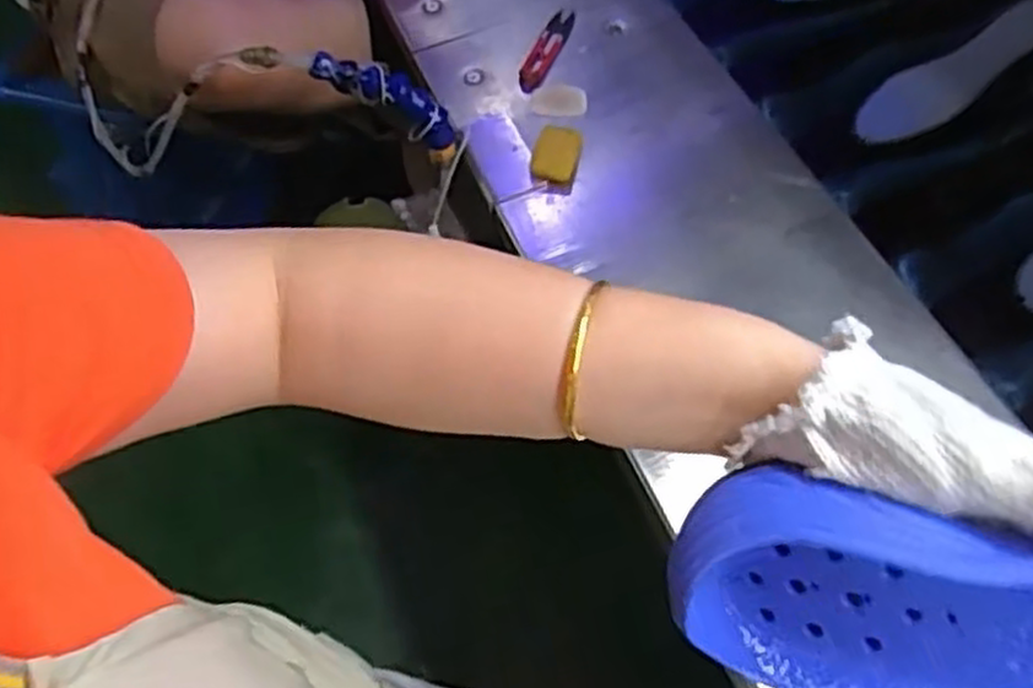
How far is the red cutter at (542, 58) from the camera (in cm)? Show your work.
Opposite edges: (571, 12), (523, 93)
True span parallel to the image plane ≈ 8.5 cm
Span in pixels = √((571 - 523)² + (93 - 12)²) = 94 px
Focal length ≈ 870 px
Depth = focal length × true span / span in pixels = 870 × 8.5 / 94 = 78.7 cm
